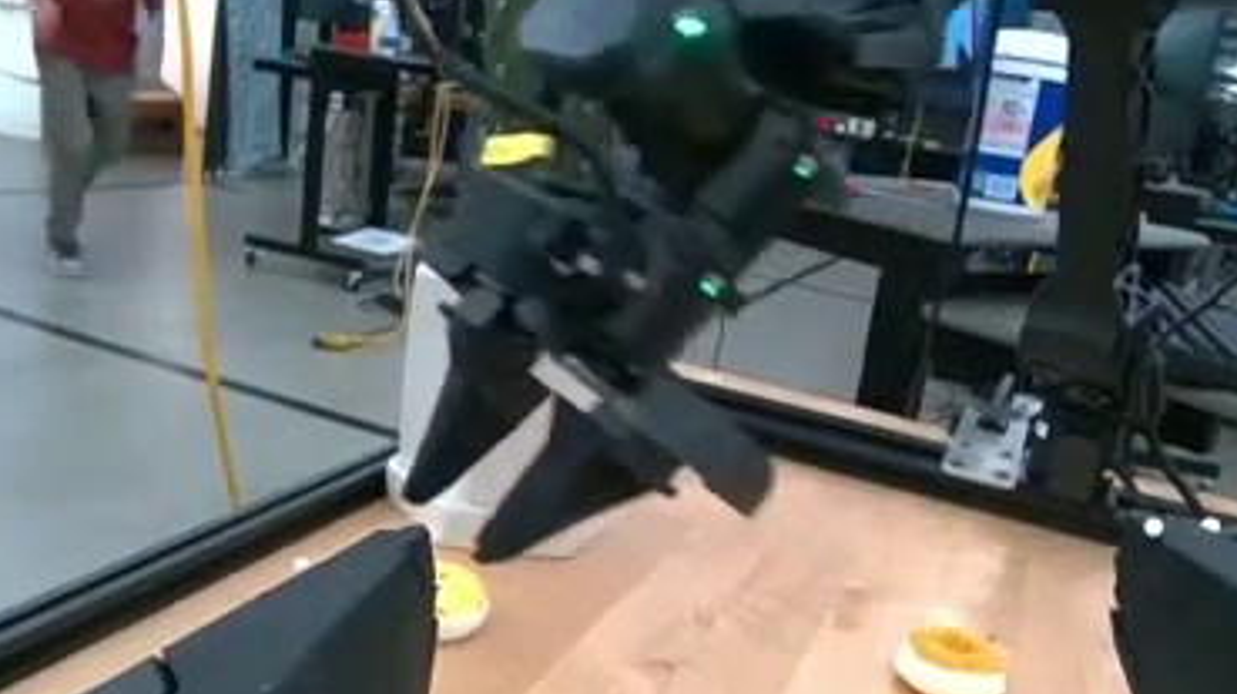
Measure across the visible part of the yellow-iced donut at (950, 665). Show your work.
Actual size ≈ 5.0 cm
Opposite edges: (902, 640), (1004, 691)
Apparent size = √((1004 − 902)² + (691 − 640)²) = 114 px
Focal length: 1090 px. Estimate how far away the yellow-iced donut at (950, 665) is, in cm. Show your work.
Distance = focal length × actual size / apparent size = 1090 × 5.0 / 114 = 47.8 cm
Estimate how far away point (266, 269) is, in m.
4.498
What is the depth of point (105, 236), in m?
4.627
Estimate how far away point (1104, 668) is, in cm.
54.4
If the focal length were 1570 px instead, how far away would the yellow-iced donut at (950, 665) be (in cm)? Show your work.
Distance = focal length × actual size / apparent size = 1570 × 5.0 / 114 = 68.9 cm
